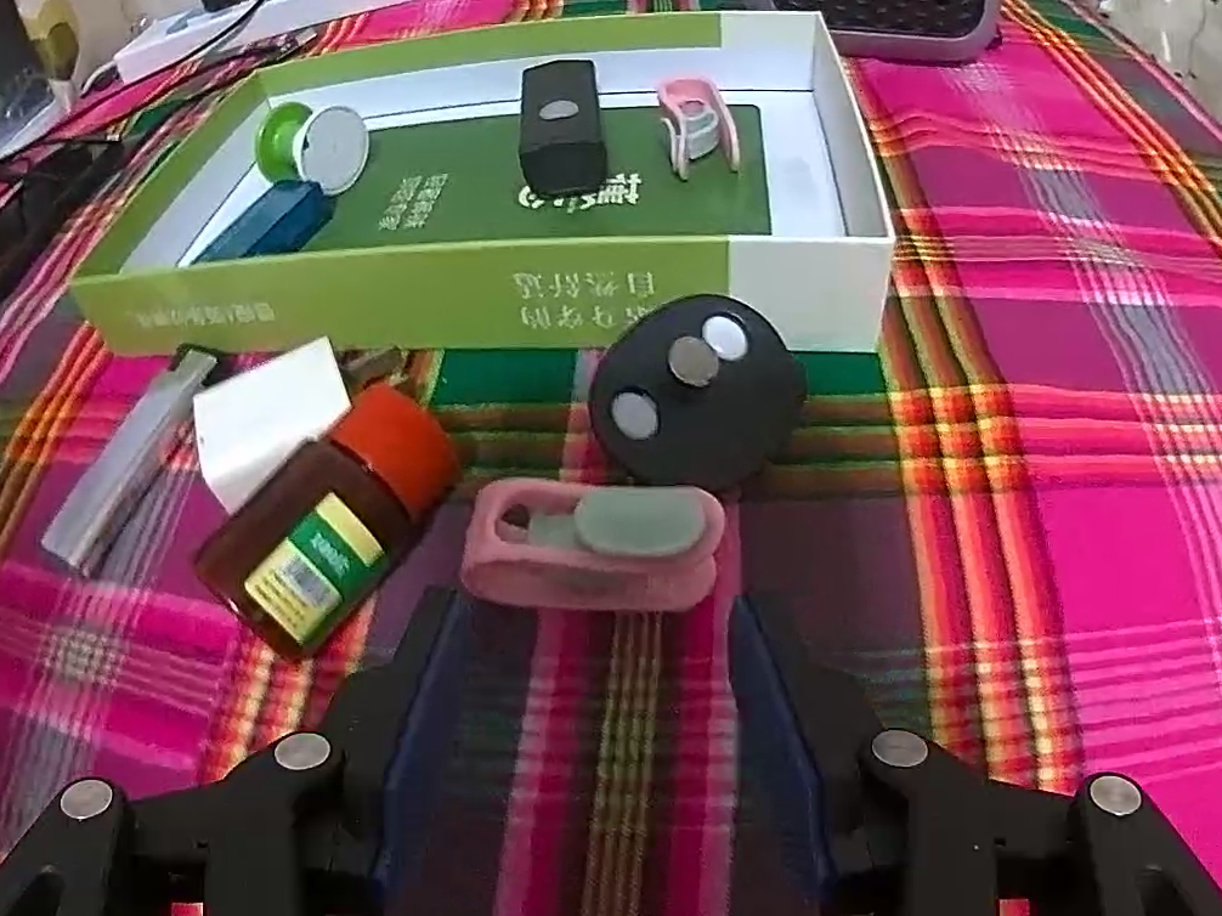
length of the red cap at pixel x=385, y=429 = 1.1 inches
required jaw opening for the red cap at pixel x=385, y=429 = 0.6 inches
farther from camera (the green-and-white spool at pixel x=304, y=143 vs the red cap at pixel x=385, y=429) = the green-and-white spool
